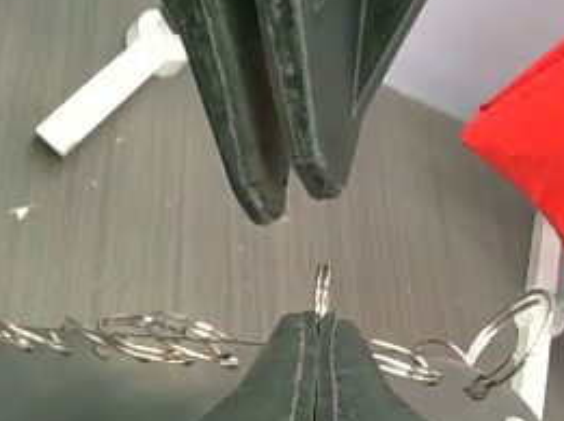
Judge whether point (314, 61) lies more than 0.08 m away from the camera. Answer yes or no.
yes
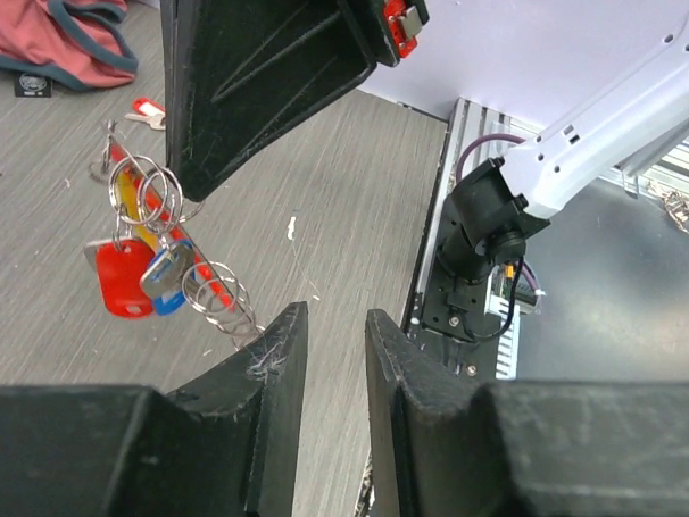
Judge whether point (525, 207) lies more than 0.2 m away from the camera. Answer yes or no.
yes
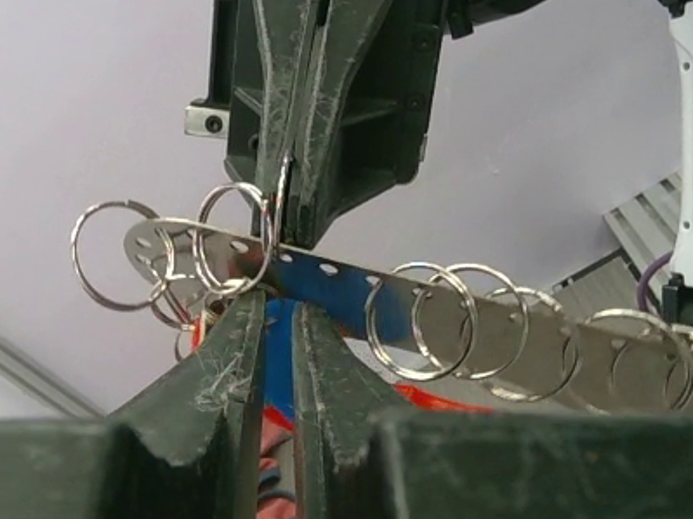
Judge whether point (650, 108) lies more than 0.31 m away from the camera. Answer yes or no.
yes
